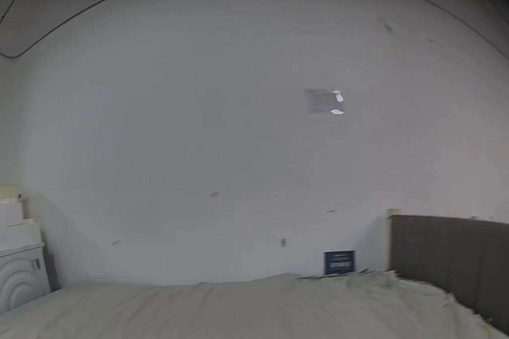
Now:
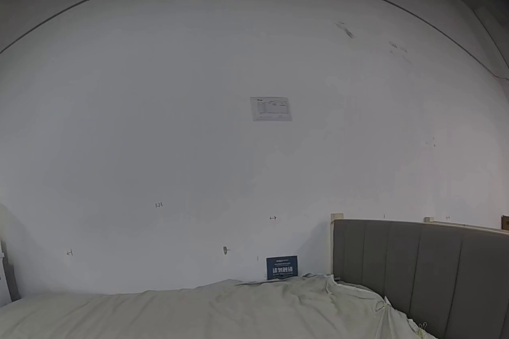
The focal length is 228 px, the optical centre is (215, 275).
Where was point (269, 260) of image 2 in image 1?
[327, 254]
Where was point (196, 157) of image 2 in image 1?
[254, 147]
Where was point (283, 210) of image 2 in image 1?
[341, 204]
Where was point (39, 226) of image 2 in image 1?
[83, 215]
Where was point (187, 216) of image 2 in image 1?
[245, 207]
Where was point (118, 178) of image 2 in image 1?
[170, 166]
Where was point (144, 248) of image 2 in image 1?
[198, 239]
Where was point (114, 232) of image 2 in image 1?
[165, 222]
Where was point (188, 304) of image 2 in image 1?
[253, 297]
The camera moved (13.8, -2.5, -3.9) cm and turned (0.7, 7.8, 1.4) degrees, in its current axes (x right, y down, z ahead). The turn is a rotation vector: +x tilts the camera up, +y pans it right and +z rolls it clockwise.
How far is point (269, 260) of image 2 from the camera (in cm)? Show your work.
In image 1: (327, 254)
Lens distortion: too large to triangulate
Depth by eye ≈ 123.3 cm
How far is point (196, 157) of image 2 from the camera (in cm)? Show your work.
In image 1: (254, 147)
Lens distortion: too large to triangulate
Depth by eye ≈ 112.1 cm
